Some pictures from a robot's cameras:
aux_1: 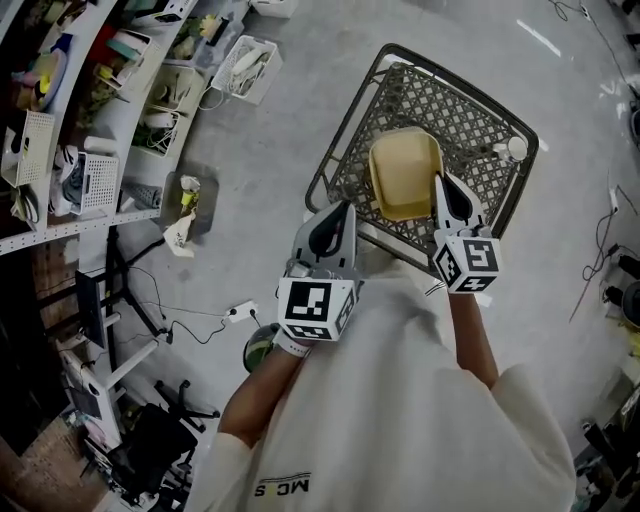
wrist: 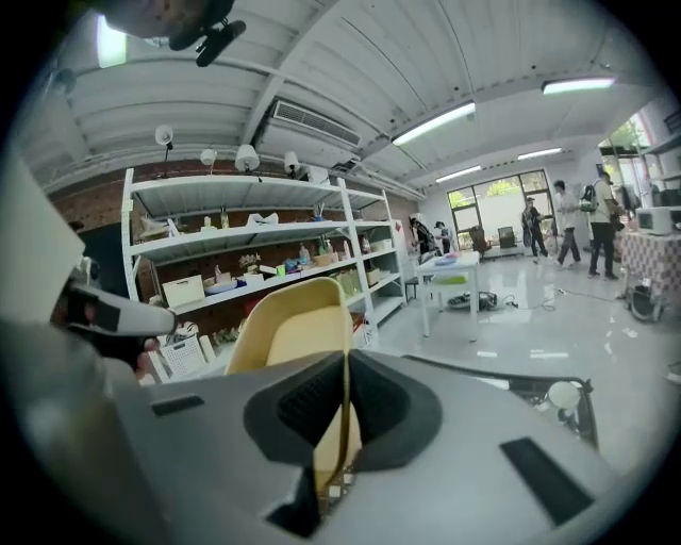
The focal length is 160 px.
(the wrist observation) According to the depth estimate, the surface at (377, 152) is 231cm from the camera.
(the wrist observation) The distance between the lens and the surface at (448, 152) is 266cm.
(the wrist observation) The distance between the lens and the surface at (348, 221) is 175cm.
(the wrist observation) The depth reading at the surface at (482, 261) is 387cm.
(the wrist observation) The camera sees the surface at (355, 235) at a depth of 179cm.
